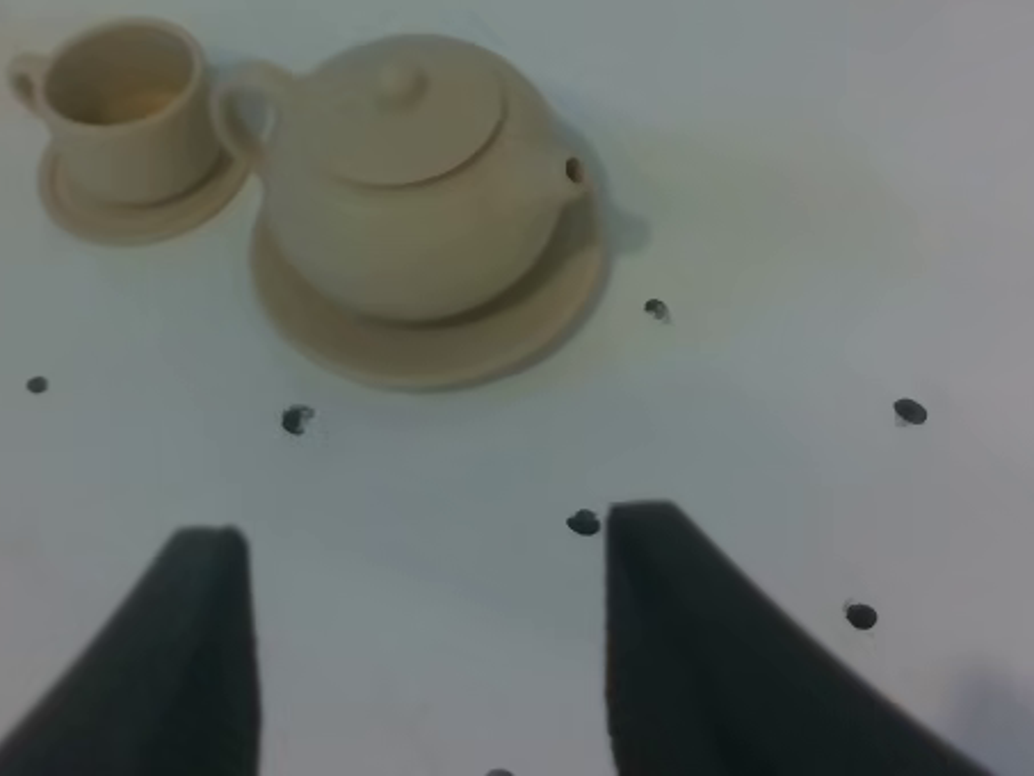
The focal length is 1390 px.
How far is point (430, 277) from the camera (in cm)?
37.7
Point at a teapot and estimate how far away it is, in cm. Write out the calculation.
Position in the image: (414, 160)
Edges: (268, 231), (541, 98)
Size in pixels = sqrt((541 - 268)**2 + (231 - 98)**2) = 304 px
True size ~ 8.5 cm
Depth = focal length * true size / size in pixels = 1390 * 8.5 / 304 = 38.9 cm
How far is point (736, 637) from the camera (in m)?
0.097
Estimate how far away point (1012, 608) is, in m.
0.338
